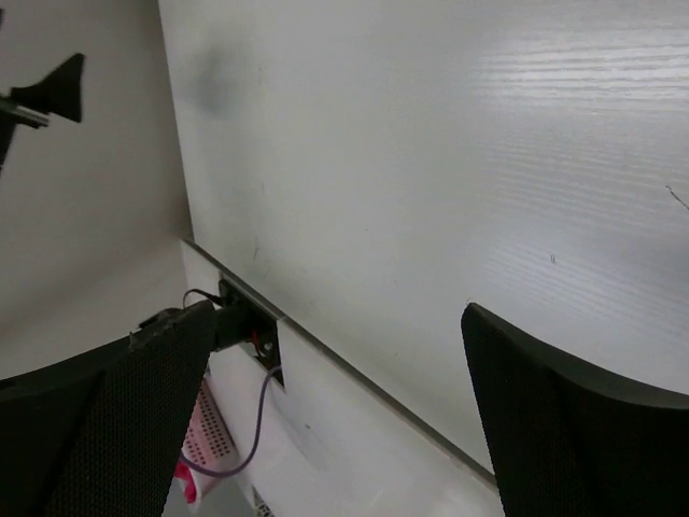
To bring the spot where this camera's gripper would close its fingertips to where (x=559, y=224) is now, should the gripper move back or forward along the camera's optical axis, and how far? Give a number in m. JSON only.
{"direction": "forward", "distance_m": 0.097}

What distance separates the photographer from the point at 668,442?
52 mm

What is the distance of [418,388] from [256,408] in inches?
18.29

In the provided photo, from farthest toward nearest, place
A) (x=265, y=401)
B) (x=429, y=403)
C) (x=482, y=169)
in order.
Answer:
1. (x=265, y=401)
2. (x=429, y=403)
3. (x=482, y=169)

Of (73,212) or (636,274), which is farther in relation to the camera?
(73,212)

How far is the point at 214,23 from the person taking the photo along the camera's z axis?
0.524 metres

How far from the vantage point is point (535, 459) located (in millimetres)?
89

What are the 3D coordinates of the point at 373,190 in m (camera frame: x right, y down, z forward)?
(0.016, -0.057, 0.368)

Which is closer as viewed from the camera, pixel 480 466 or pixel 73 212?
pixel 480 466

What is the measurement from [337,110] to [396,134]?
7.8 cm

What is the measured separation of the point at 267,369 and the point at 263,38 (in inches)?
18.33

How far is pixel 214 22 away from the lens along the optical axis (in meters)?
0.524

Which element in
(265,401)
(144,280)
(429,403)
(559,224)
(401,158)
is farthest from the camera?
(144,280)

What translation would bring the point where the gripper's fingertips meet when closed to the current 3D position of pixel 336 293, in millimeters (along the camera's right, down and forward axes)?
(-13, 22, 307)

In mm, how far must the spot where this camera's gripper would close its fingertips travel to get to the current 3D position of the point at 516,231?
166

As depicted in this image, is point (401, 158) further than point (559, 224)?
Yes

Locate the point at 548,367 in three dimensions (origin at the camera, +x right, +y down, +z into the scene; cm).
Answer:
(4.1, 2.4, 8.8)

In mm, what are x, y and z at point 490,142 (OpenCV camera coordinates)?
(87, -72, 268)

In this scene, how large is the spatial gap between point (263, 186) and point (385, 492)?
38.8 cm

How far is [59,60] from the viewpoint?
0.655m

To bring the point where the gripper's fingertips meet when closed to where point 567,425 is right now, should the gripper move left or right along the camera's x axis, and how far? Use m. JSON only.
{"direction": "right", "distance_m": 0.044}

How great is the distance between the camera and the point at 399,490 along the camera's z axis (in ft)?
1.462

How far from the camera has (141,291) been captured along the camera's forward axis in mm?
845

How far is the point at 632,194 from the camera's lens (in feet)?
0.698

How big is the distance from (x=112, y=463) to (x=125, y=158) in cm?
78.8

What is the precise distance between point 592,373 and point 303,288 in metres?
0.442

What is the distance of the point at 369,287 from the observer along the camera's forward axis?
40.6 cm
